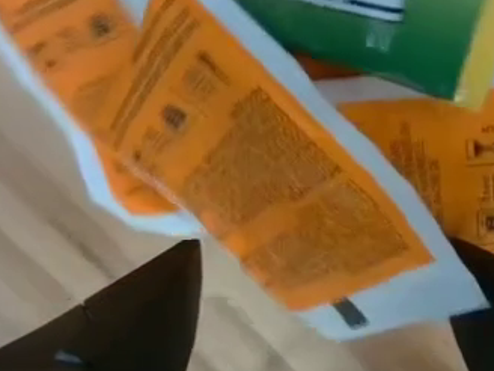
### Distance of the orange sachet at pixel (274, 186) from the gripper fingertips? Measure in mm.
37 mm

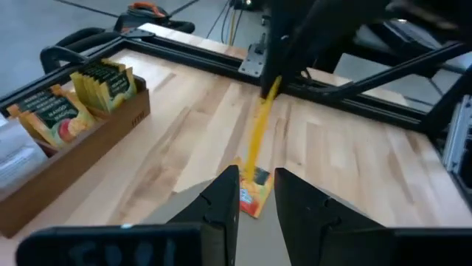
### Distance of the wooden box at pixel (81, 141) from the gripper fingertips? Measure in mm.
268 mm

